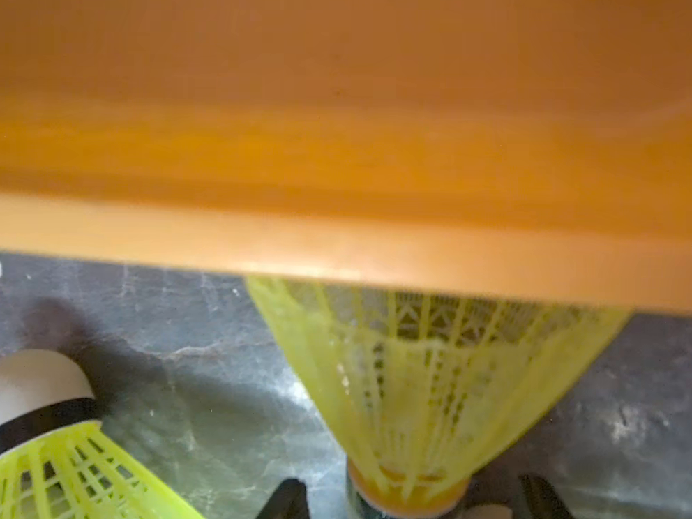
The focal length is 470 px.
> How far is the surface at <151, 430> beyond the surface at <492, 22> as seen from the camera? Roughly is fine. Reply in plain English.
About 5 centimeters further away.
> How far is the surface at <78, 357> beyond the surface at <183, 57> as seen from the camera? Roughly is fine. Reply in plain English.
About 3 centimeters further away.
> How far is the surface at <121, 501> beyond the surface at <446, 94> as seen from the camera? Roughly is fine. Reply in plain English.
About 2 centimeters further away.
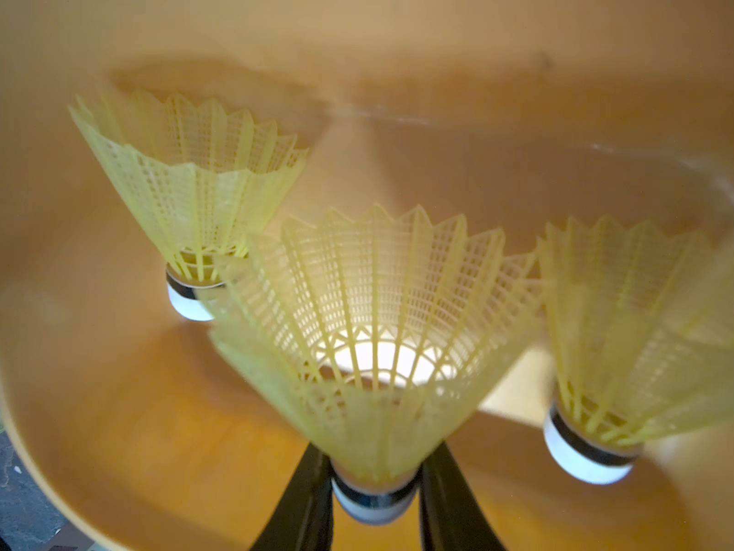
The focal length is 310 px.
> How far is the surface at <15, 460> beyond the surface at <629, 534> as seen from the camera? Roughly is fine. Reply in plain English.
About 13 centimeters further away.
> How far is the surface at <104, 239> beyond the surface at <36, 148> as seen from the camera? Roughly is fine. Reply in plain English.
About 3 centimeters further away.
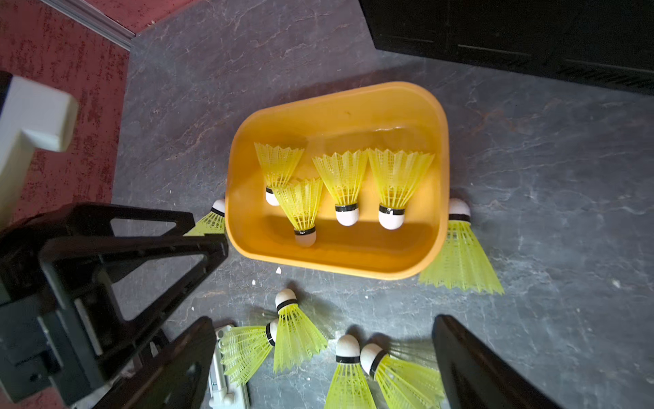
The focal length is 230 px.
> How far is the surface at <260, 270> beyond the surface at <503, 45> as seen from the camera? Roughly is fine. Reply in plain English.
About 14 centimeters further away.
